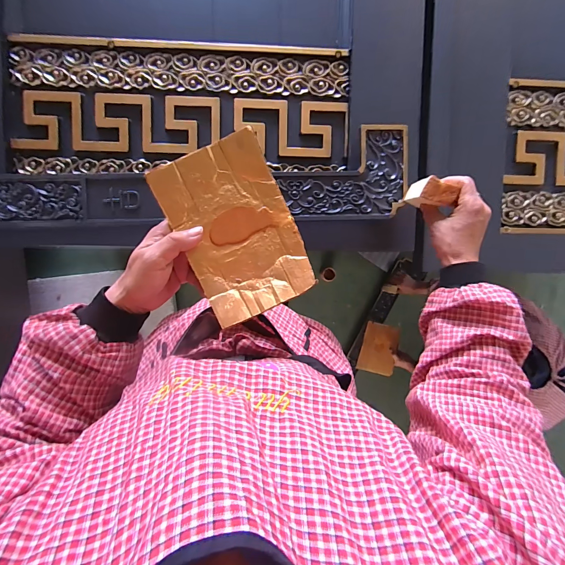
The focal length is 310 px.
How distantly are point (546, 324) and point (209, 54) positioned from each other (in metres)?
1.036

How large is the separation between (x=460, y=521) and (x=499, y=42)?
2.272ft

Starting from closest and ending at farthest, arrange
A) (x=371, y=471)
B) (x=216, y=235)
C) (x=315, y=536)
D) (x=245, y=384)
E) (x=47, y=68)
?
(x=315, y=536) → (x=371, y=471) → (x=245, y=384) → (x=216, y=235) → (x=47, y=68)

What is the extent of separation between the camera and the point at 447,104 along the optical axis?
0.521 meters

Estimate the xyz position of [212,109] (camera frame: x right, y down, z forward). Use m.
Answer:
(-0.118, -0.286, 0.507)

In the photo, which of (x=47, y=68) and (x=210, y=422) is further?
(x=47, y=68)

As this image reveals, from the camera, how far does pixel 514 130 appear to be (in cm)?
54.6

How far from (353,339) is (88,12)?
119.2 centimetres

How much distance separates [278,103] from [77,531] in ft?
1.869

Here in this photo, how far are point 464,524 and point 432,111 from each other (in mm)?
560

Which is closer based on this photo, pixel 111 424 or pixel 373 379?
pixel 111 424

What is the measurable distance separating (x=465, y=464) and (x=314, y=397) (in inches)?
4.67

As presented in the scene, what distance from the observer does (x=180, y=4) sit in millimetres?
509

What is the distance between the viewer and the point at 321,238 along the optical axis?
1216 millimetres

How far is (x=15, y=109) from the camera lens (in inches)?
18.97

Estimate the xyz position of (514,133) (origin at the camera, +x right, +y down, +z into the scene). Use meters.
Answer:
(0.401, -0.257, 0.545)

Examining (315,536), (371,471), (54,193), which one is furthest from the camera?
(54,193)

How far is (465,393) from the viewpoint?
1.116ft

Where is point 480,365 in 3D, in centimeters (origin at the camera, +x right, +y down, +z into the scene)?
(22.1, 9.3, 35.1)

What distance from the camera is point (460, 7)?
1.690 feet

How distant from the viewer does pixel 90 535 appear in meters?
0.173

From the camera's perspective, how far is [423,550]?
17.9cm

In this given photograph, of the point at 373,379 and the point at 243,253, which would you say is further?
the point at 373,379
